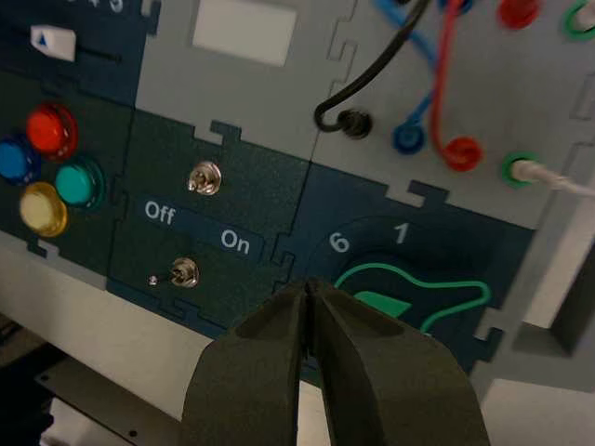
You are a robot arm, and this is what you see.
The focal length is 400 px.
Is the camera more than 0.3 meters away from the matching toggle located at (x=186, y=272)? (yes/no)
No.
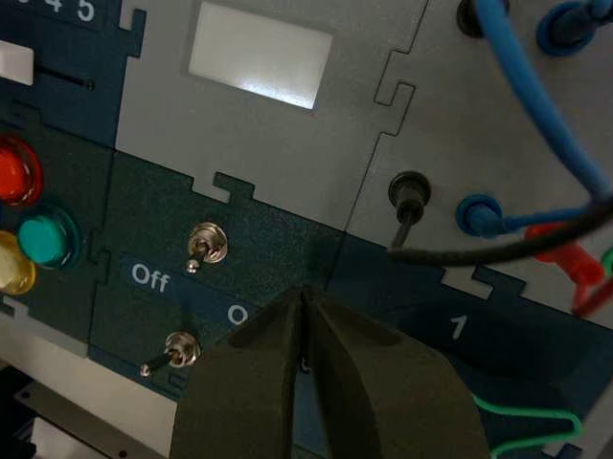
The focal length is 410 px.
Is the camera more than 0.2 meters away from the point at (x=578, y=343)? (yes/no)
No.
